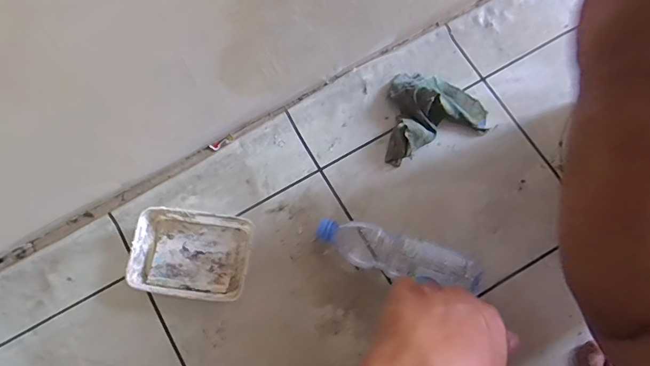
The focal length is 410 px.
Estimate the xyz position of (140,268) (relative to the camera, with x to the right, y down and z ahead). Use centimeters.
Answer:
(-27.5, 12.8, 61.2)

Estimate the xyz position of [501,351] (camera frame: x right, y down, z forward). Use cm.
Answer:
(10.9, 10.4, 25.3)

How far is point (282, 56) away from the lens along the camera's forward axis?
22.27 inches

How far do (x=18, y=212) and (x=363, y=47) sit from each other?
0.586 metres

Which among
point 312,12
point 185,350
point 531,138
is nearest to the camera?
point 312,12

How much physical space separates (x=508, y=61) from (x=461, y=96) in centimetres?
10.7

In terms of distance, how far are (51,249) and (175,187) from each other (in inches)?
8.31

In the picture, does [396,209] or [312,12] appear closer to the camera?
[312,12]

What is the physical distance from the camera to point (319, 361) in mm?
599

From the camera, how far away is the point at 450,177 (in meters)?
0.643

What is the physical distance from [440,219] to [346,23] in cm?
32.1

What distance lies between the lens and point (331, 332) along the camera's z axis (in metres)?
0.609

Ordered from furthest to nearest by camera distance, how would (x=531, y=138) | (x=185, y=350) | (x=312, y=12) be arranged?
(x=531, y=138) → (x=185, y=350) → (x=312, y=12)

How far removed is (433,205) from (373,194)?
0.094m

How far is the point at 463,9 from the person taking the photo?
738mm

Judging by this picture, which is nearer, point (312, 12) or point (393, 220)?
point (312, 12)

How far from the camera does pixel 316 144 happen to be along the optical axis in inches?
26.64

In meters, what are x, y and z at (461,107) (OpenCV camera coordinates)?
(0.221, -0.123, 0.666)

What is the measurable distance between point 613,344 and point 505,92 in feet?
1.572

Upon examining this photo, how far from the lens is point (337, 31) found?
1.919 feet

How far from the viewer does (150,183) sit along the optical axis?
662mm

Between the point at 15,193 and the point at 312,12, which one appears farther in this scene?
the point at 15,193

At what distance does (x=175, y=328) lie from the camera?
612 mm
